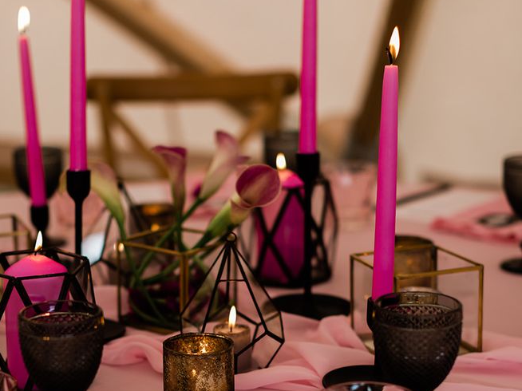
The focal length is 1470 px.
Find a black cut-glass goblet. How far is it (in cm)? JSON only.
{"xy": [418, 357], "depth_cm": 139.1}
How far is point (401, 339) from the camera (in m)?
1.392
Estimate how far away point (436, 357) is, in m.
1.392
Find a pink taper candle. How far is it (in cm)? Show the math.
Location: (387, 179)
Endpoints: (377, 298), (395, 28)
Apparent size = sqrt((395 - 377)^2 + (298 - 28)^2) = 271 px
Real size: about 27.3 cm
Depth = focal length * real size / apparent size = 1470 * 27.3 / 271 = 148.1 cm
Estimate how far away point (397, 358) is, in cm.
140.1
